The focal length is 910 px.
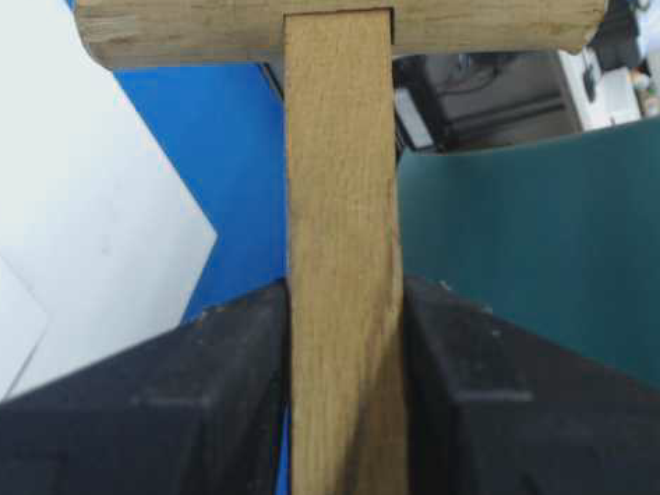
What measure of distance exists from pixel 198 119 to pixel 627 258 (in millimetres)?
271

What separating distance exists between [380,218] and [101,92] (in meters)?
0.348

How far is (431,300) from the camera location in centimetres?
12.3

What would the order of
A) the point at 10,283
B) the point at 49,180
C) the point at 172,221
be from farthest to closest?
the point at 172,221
the point at 49,180
the point at 10,283

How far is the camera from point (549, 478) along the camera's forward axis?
68mm

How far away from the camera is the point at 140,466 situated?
7.1 cm

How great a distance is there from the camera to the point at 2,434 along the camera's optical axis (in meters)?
0.075

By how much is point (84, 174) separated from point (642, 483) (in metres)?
0.391

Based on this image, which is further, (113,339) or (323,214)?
(113,339)

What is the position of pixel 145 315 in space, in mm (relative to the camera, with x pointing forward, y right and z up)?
(447, -90, -34)

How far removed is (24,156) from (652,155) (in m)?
0.416

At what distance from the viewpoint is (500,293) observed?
575 mm

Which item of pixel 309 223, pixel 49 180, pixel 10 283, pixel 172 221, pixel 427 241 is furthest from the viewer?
pixel 427 241

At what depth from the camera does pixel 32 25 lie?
0.420 metres

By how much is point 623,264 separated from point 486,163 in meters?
0.178

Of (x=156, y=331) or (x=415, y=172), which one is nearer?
(x=156, y=331)

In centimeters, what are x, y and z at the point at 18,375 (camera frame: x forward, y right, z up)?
(36.5, -12.4, -5.1)

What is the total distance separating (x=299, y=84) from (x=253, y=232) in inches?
16.53

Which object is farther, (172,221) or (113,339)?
(172,221)

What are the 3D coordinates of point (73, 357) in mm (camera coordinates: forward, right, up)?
(396, -111, -48)

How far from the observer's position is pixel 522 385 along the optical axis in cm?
8.5

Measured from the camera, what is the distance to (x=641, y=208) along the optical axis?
0.577 m

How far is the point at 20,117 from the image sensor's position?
0.399 metres
